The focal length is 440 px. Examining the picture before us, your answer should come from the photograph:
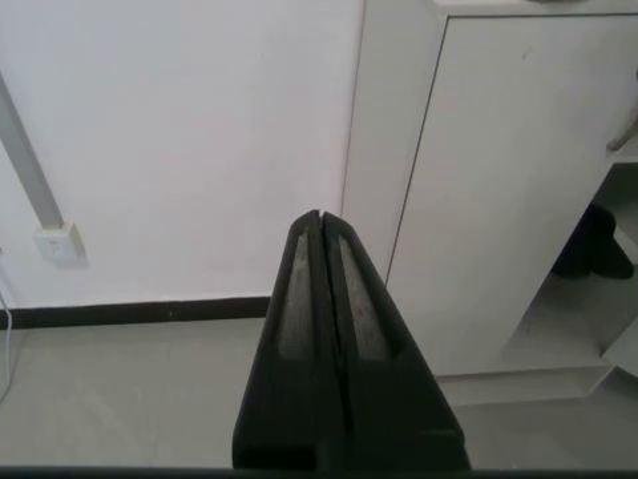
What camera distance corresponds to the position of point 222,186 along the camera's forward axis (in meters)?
0.89

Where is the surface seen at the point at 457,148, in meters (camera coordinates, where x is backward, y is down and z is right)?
(-0.537, -0.110, 0.165)

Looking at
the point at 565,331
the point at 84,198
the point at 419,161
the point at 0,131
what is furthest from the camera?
the point at 565,331

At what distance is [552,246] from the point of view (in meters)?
0.69

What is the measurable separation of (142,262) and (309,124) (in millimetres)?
504

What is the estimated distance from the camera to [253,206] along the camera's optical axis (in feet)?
3.05

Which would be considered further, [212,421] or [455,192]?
[212,421]

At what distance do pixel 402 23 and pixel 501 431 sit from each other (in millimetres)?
898

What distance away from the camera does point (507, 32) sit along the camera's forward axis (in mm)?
457

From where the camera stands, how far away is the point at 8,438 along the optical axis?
0.88m

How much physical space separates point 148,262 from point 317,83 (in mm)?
560

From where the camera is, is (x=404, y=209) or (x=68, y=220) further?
(x=68, y=220)

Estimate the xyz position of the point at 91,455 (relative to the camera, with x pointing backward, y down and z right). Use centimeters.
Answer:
(-87.8, 46.4, -49.0)

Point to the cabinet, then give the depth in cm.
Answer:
(500, 200), 60.8 cm

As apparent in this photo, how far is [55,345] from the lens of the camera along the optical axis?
104.1 centimetres

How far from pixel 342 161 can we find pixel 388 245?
296 mm

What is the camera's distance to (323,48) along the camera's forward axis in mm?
741

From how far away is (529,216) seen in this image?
0.64 m
